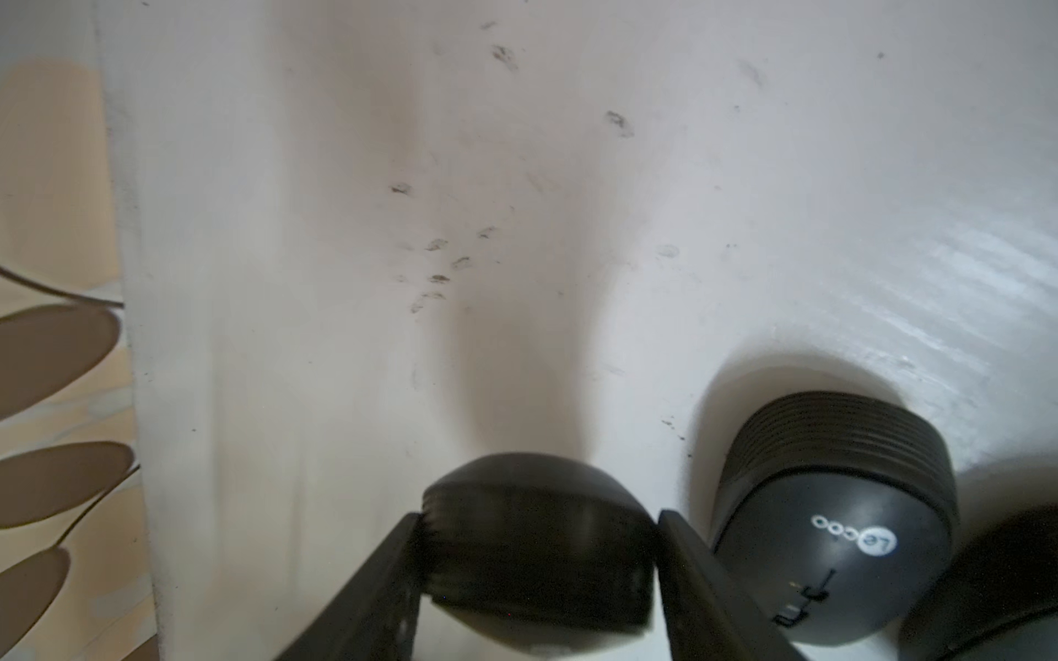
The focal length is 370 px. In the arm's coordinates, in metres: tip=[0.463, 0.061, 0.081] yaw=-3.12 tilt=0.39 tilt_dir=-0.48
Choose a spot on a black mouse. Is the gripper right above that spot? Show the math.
Black mouse: at (532, 492)
Where the gripper would land: (536, 536)
Offset right in the picture: about 0.002 m
Offset up in the picture: about 0.022 m
Picture right, in the arm's axes = (cos(yaw), sin(yaw)) = (cos(-3.12), sin(-3.12)) = (-1.000, -0.022)
Picture up, in the arm's axes = (-sin(yaw), cos(yaw)) = (0.022, -1.000)
Move = offset right * picture right + offset up * picture up = 0.002 * (-1.000, -0.022) + 0.022 * (0.022, -1.000) = (-0.002, -0.022) m
Goal = tip + move = (0.463, 0.061) + (-0.002, -0.022) = (0.461, 0.039) m
Distance to move = sqrt((-0.002)^2 + (-0.022)^2) = 0.022 m
Lined up (within 0.02 m)? 0.022 >= 0.02, so no
